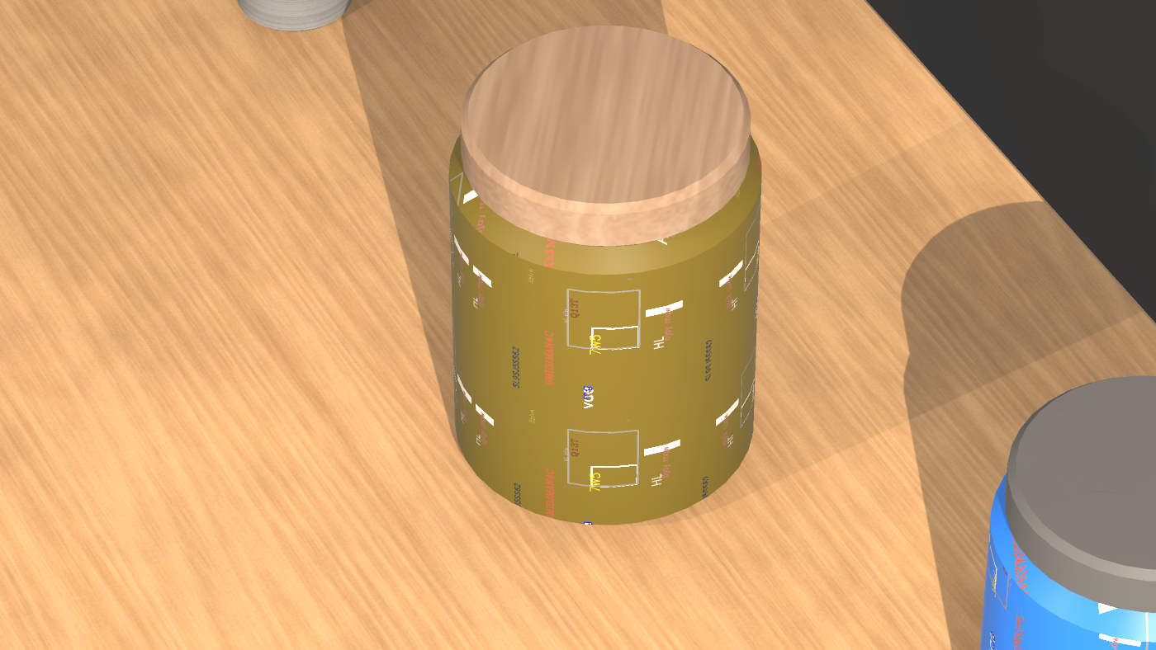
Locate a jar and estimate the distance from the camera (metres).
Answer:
(604, 275), 1.277 metres

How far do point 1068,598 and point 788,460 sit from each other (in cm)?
17.7

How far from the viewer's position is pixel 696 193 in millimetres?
1273

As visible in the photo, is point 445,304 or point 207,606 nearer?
point 207,606

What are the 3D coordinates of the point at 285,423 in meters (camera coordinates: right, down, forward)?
(-0.082, 0.028, 1.377)

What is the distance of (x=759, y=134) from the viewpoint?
146.9 centimetres

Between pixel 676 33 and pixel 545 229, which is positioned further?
pixel 676 33

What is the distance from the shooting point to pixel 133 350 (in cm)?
140.0

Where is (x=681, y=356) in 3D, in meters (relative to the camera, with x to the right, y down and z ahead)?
(0.028, 0.008, 1.304)

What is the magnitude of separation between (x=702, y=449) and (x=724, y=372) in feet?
0.081

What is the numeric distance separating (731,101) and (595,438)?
0.324 feet

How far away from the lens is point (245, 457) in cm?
136.7

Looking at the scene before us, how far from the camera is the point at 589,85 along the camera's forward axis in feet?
4.271

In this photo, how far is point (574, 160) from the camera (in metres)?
1.279

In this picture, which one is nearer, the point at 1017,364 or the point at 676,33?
the point at 1017,364

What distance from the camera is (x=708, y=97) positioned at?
1.298 meters

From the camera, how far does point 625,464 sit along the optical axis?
132.4 centimetres

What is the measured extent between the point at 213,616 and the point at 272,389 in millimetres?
90
